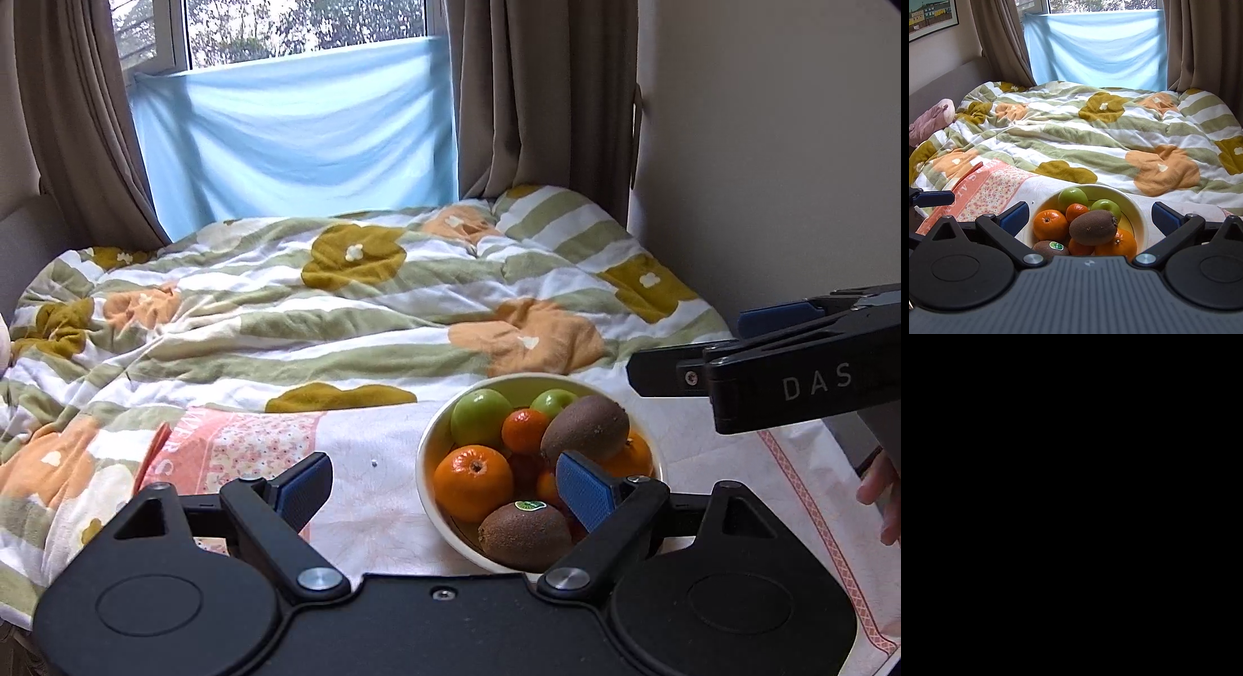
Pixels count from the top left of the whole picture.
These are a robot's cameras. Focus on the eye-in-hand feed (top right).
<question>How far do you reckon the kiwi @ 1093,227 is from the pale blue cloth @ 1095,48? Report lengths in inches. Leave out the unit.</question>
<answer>57</answer>
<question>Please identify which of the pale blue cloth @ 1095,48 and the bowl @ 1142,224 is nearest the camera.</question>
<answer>bowl</answer>
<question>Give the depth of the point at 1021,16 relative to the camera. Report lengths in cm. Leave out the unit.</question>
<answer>124</answer>
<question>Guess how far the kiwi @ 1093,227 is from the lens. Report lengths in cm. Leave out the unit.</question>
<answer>24</answer>
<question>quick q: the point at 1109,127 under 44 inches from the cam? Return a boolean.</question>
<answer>True</answer>
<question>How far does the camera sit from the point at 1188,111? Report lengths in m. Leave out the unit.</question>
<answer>0.88</answer>
